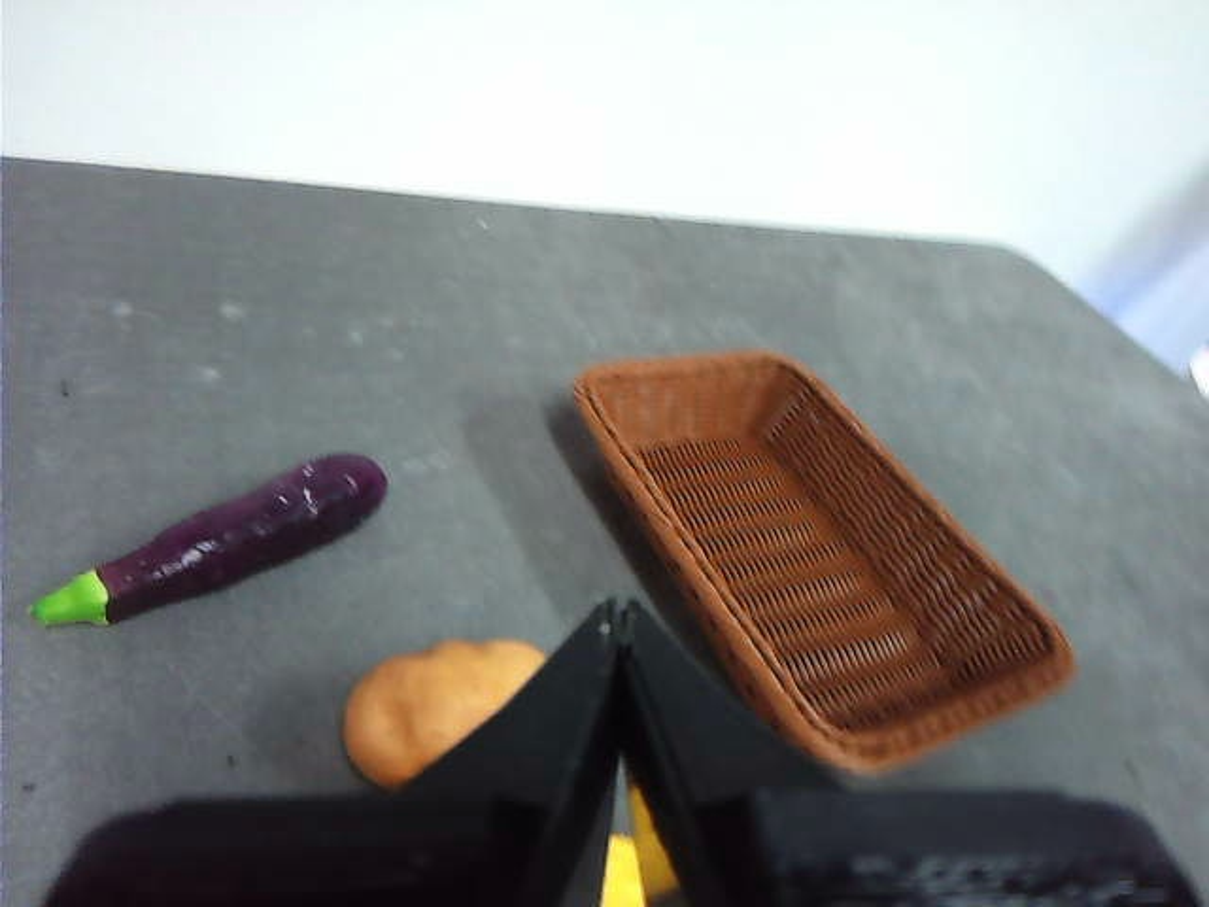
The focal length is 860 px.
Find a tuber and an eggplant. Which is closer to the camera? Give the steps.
Tuber: pixel (435, 701), depth ≈ 34.9 cm
Eggplant: pixel (237, 535), depth ≈ 41.3 cm
Depths: 34.9 < 41.3
Answer: tuber
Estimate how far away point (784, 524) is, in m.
0.57
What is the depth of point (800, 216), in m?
0.97
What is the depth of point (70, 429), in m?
0.47
